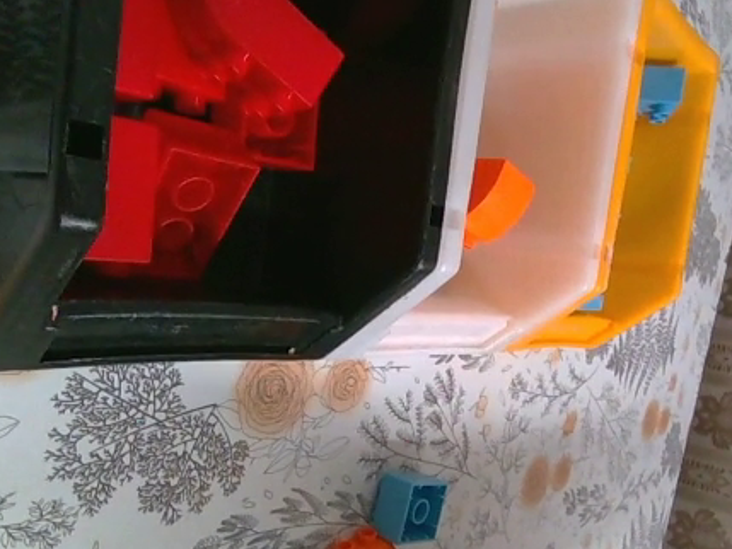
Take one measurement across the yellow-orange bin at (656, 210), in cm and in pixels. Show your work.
True size ≈ 18.6 cm
Edge pixels: (584, 349), (701, 36)
Size in pixels = √((701 - 584)² + (349 - 36)²) = 334 px
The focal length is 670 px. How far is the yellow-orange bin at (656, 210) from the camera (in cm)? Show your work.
Distance = focal length × true size / size in pixels = 670 × 18.6 / 334 = 37.3 cm
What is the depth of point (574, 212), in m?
0.303
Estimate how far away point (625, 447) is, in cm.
59.6
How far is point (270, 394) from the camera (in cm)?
27.5
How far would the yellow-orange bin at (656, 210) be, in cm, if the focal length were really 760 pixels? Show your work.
Distance = focal length × true size / size in pixels = 760 × 18.6 / 334 = 42.3 cm
